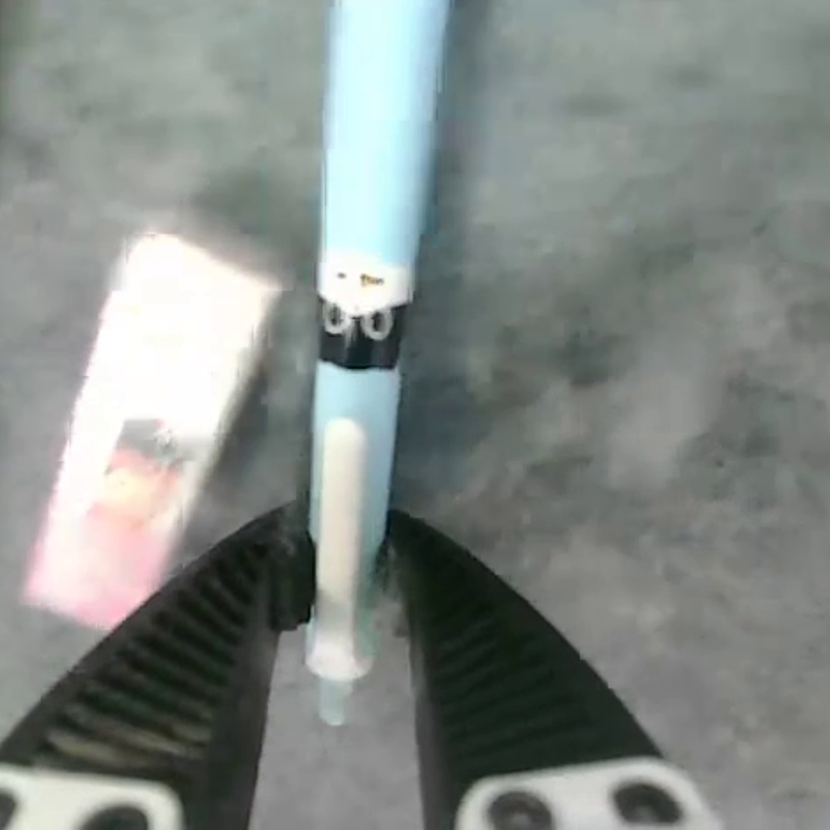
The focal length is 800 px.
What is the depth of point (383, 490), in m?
0.112
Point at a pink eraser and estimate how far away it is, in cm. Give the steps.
Location: (178, 343)
Edges: (76, 411), (217, 457)
Size in the image = √((217 − 76)² + (457 − 411)²) = 148 px
Real size ≈ 1.9 cm
Distance from the camera = focal length × real size ÷ size in the image = 800 × 1.9 ÷ 148 = 10.3 cm
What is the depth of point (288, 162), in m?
0.101
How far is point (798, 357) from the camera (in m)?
0.107
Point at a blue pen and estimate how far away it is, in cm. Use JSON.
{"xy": [387, 31], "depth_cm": 7.9}
